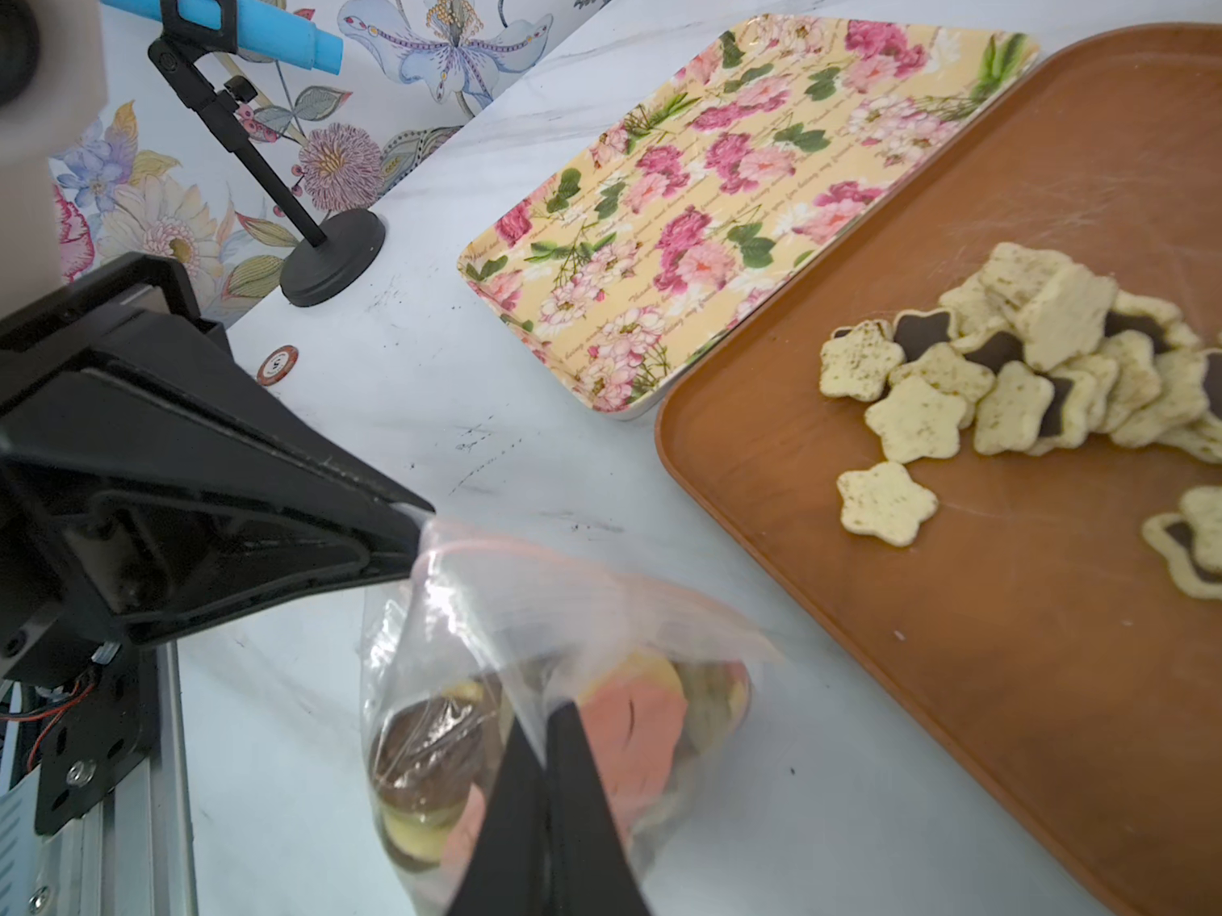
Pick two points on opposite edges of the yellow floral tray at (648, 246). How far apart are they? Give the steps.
Physical span: about 29.7 cm
Edges: (531, 349), (897, 25)
Apparent span = sqrt((897 - 531)^2 + (349 - 25)^2) = 489 px
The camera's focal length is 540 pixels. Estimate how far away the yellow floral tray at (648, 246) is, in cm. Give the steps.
Distance from the camera = focal length * physical span / apparent span = 540 * 29.7 / 489 = 32.8 cm
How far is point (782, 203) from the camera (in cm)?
30.9
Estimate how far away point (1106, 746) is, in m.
0.146
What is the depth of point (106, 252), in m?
0.513
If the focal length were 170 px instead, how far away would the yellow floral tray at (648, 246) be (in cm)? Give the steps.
Distance from the camera = focal length * physical span / apparent span = 170 * 29.7 / 489 = 10.3 cm
